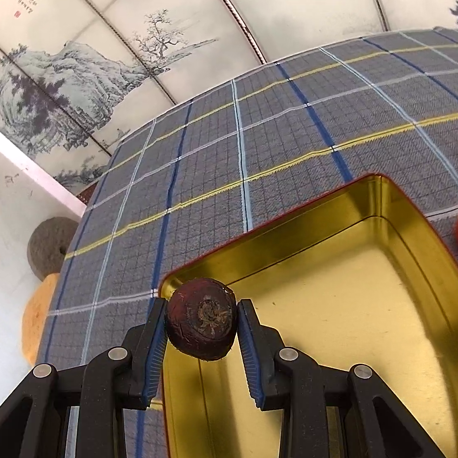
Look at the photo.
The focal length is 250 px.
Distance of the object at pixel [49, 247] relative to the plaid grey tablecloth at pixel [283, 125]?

1.520 m

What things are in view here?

Gripper, dark round object, gold tin, plaid cloth, painted panels

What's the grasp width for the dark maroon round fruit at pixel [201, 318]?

0.030 m

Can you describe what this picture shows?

A two-fingered gripper holds a dark, round object by the edge of a metal container on a cloth-covered surface, with painted panels behind.

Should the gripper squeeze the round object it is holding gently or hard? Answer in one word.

Gently

